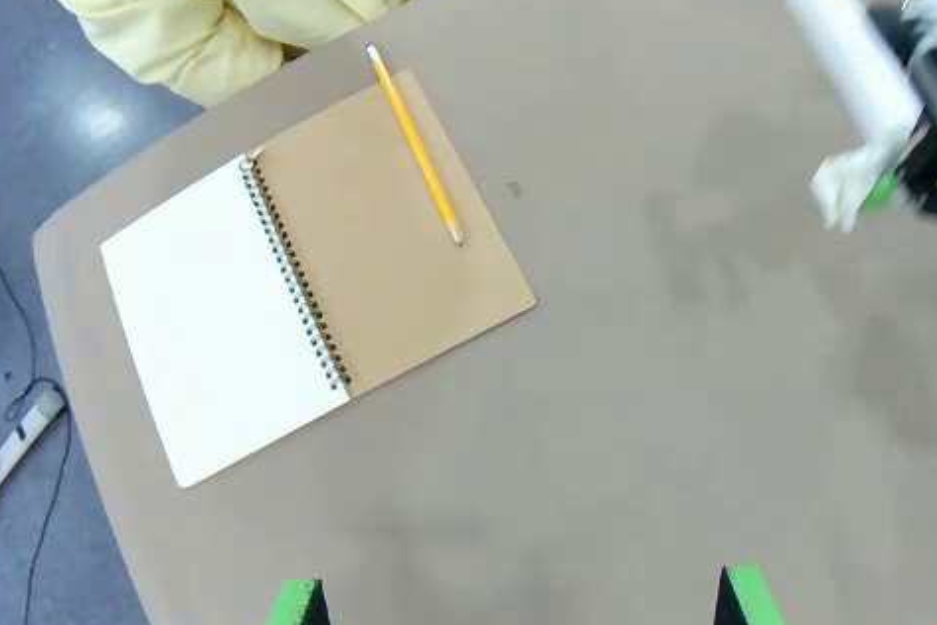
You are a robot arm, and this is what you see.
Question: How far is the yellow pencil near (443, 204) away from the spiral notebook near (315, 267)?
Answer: About 100 mm apart.

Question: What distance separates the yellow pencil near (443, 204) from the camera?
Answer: 475 mm from the camera.

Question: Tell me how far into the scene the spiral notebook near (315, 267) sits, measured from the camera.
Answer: Somewhere near 486 mm.

